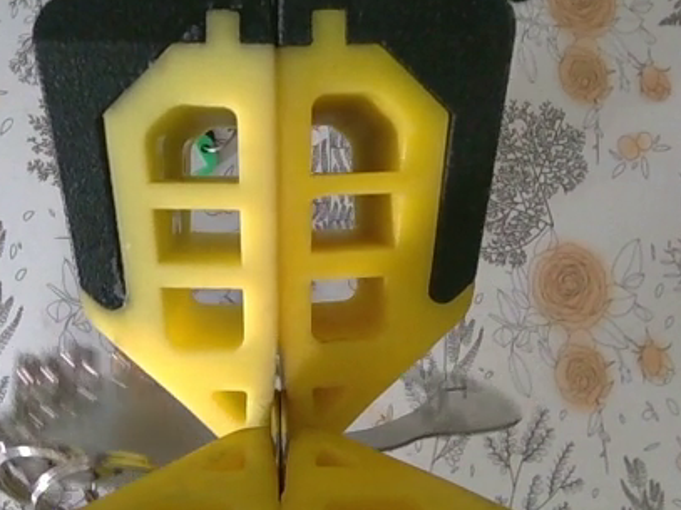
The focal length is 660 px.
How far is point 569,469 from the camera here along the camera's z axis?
1.032 ft

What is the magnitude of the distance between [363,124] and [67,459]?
222 millimetres

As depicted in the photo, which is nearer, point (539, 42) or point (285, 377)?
point (285, 377)

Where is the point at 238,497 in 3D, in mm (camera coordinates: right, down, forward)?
(-11, 27, 73)

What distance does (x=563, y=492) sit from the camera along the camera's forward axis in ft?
1.026

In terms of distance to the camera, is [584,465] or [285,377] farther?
[584,465]

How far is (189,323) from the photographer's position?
9.0 centimetres

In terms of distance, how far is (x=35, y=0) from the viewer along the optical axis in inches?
10.61

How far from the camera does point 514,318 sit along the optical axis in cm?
31.4

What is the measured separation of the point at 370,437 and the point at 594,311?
124 mm

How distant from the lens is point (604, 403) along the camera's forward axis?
32.2 cm

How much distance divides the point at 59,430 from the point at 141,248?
210 mm

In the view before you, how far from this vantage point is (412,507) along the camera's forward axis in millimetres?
73

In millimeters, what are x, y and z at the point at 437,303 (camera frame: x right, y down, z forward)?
(13, 6, 90)

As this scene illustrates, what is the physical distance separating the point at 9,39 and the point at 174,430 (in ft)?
0.600

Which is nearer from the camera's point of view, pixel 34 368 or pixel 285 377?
pixel 285 377

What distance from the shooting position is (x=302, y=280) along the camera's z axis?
85mm

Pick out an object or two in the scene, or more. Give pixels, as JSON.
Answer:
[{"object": "keyring", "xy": [32, 433]}]
